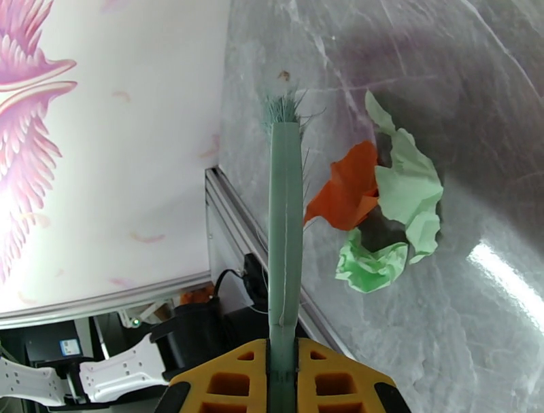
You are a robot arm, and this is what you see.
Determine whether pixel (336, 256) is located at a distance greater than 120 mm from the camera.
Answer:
yes
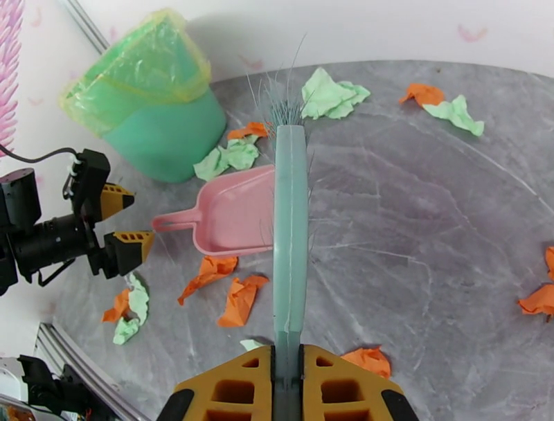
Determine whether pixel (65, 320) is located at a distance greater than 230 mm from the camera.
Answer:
yes
